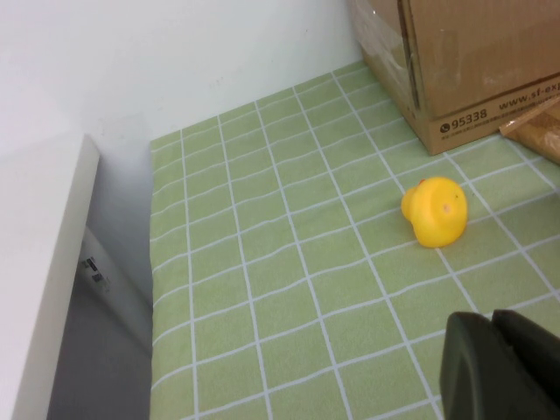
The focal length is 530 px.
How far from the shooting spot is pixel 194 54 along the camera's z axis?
22.45 inches

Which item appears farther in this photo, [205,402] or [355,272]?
[355,272]

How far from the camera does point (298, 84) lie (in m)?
0.616

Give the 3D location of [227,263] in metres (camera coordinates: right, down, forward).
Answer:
(-0.040, 0.038, 0.430)

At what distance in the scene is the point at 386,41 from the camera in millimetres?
433

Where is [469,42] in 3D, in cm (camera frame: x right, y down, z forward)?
(13.9, -12.6, 38.4)

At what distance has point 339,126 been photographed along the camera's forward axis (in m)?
0.528

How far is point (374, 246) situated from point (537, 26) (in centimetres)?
19.9

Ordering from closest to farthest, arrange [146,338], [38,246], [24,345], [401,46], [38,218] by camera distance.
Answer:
[24,345] < [401,46] < [38,246] < [38,218] < [146,338]

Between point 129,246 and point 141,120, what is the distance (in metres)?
0.186

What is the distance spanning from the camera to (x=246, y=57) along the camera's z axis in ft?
1.910

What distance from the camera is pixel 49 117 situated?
0.587 metres

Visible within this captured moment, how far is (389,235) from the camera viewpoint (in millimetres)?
399

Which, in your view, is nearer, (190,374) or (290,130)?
(190,374)

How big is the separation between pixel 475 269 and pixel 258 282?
15.5 centimetres

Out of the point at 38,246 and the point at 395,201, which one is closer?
the point at 395,201

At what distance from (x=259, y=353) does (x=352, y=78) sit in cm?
35.2

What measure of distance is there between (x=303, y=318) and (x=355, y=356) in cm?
4.9

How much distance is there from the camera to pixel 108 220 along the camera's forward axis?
0.682 meters

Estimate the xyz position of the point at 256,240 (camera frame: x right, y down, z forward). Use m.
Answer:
(-0.017, 0.020, 0.441)

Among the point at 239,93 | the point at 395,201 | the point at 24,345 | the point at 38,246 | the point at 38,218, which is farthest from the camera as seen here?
the point at 239,93

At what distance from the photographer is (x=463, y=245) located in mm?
370

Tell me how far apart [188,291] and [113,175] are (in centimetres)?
28.0
